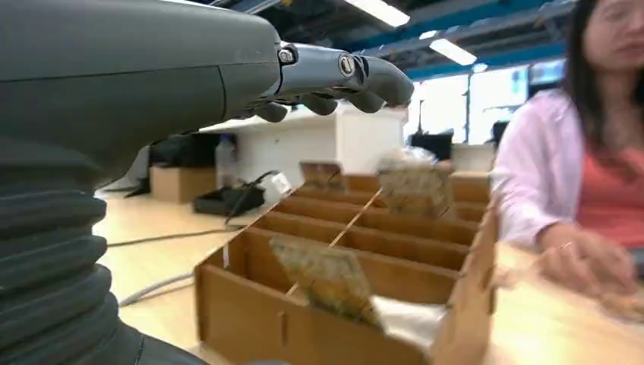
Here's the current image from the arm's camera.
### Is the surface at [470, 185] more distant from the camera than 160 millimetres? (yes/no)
yes

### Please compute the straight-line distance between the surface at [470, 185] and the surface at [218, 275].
207 millimetres

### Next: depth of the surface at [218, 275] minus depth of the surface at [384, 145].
-416 millimetres

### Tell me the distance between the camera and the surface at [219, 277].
243 millimetres

